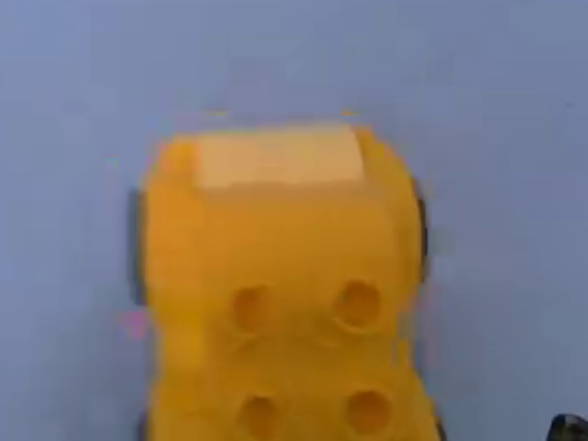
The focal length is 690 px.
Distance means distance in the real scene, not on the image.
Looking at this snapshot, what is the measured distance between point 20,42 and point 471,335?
132 millimetres

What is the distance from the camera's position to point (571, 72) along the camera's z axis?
0.581 ft

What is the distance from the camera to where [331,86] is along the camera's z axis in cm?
17.3

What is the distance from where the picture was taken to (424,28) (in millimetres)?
177

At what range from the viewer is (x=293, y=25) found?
0.574ft

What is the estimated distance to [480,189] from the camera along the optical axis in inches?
6.73

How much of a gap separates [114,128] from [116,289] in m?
0.040

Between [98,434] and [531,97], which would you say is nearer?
[98,434]

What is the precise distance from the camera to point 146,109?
0.550 feet

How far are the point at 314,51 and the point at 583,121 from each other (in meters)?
0.067

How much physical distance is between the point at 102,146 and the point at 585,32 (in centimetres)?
12.3

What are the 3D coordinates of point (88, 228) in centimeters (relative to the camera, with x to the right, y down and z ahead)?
(-4.9, 0.2, 16.1)

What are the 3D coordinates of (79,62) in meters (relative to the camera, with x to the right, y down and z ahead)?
(-0.054, -0.040, 0.168)

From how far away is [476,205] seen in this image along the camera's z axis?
0.170 m

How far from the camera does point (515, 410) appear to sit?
16.3 centimetres

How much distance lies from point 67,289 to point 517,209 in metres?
0.109

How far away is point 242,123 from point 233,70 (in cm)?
1.4

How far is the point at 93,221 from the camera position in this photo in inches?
6.34

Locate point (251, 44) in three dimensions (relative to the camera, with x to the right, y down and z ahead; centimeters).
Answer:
(-1.1, -4.5, 17.3)
